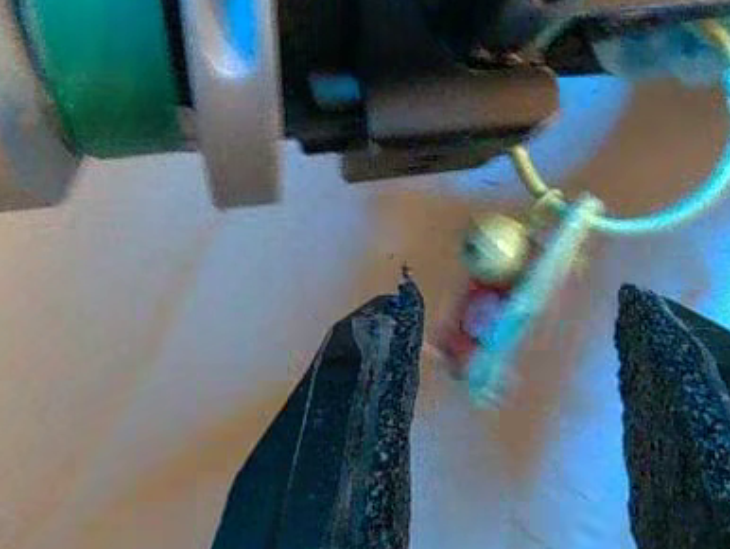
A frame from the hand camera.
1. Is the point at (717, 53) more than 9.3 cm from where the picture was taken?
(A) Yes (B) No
(A) Yes
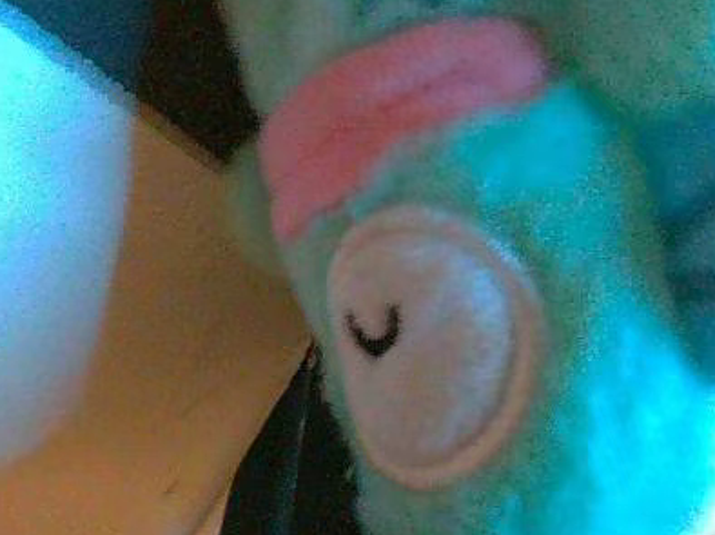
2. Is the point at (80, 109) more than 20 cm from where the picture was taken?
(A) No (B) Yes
(A) No
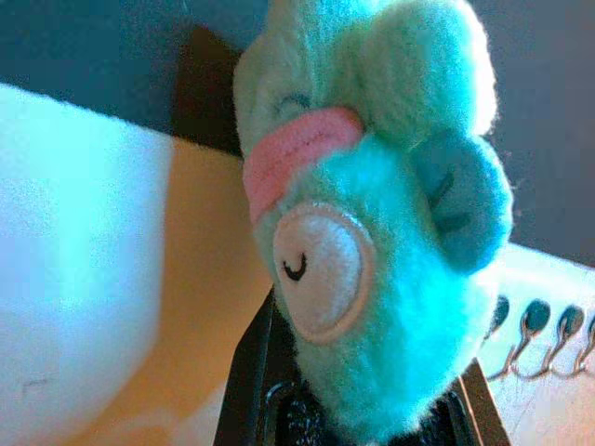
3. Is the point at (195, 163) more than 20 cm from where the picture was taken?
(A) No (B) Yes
(A) No
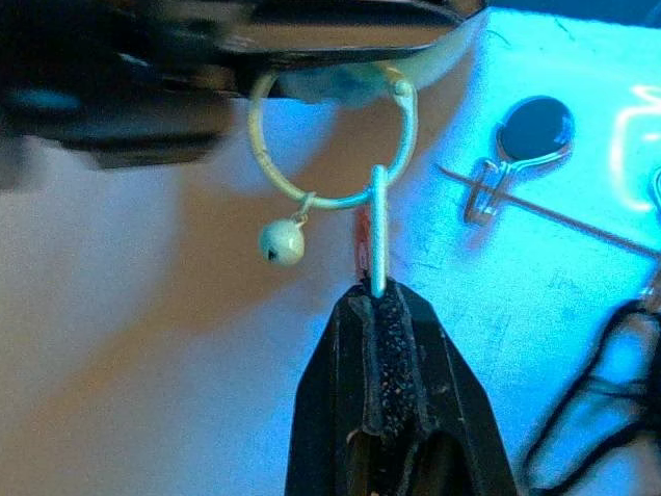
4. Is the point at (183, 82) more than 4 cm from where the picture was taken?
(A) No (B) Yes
(B) Yes
